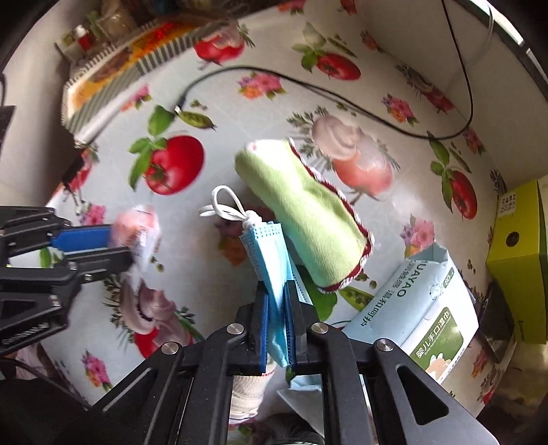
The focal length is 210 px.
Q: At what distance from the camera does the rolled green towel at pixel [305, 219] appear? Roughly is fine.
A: Somewhere near 12 cm.
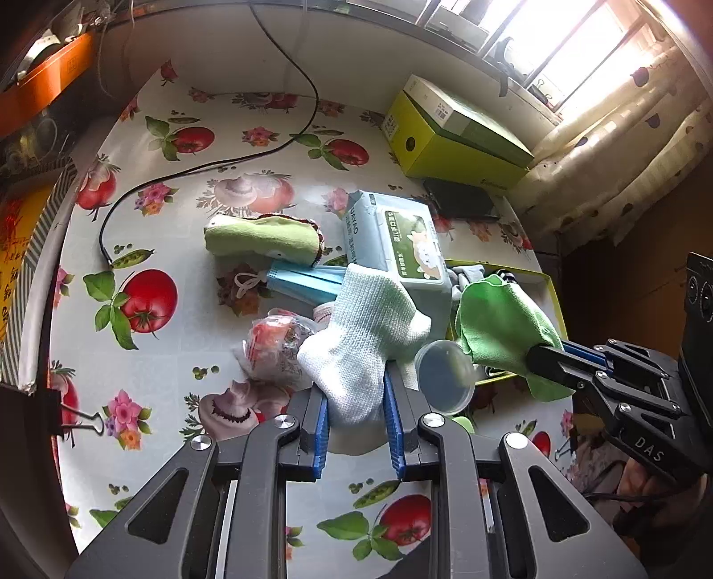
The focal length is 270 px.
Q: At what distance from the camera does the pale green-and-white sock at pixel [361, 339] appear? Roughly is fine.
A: Somewhere near 10 cm.
